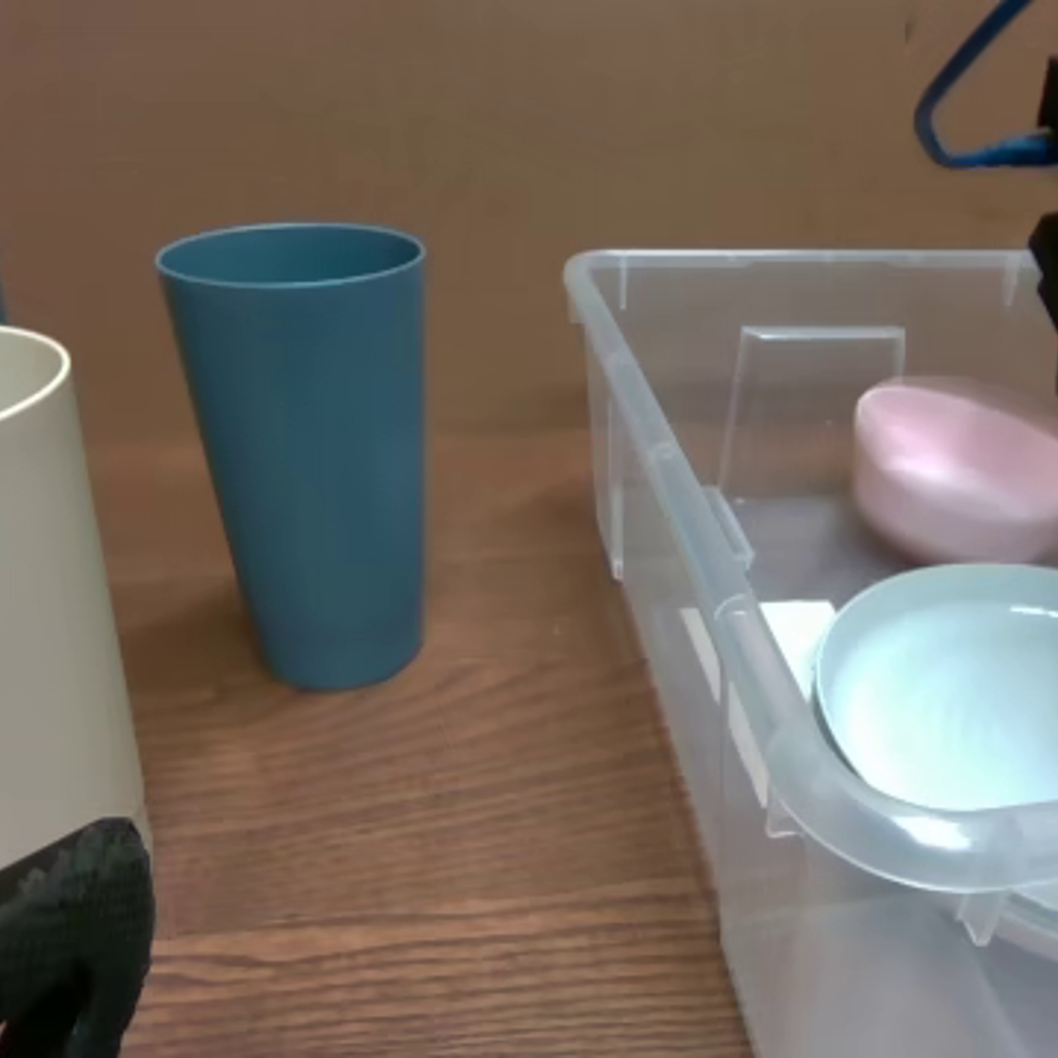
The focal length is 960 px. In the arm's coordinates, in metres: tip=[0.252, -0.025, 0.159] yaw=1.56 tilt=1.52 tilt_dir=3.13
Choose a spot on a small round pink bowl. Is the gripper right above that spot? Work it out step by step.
Small round pink bowl: pixel (974, 474)
Spot straight below the gripper: below the picture
Error right in the picture ≈ 0.162 m
Error up in the picture ≈ 0.319 m
Picture right, in the arm's axes = (cos(yaw), sin(yaw)) = (cos(1.56), sin(1.56)) = (0.011, 1.000)
Picture up, in the arm's axes = (-sin(yaw), cos(yaw)) = (-1.000, 0.011)
Move = error right × picture right + error up × picture up = 0.162 × (0.011, 1.000) + 0.319 × (-1.000, 0.011) = (-0.317, 0.166) m
Goal = tip + move = (0.252, -0.025) + (-0.317, 0.166) = (-0.065, 0.141) m
Distance to move = √((-0.317)² + 0.166²) = 0.358 m
Lined up (within 0.02 m)? 0.358 ≥ 0.02, so no
